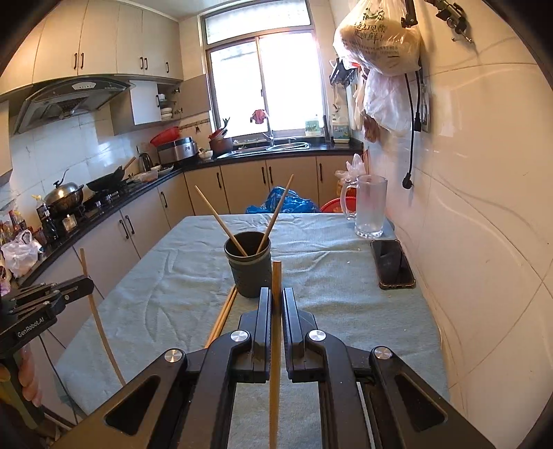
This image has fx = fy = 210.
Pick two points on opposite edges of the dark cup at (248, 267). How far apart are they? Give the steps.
True size ≈ 12.4 cm
Edges: (246, 231), (250, 297)
Size in the image = √((250 - 246)² + (297 - 231)²) = 66 px
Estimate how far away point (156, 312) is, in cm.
36.5
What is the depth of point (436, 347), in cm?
22.5
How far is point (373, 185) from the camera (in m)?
0.445
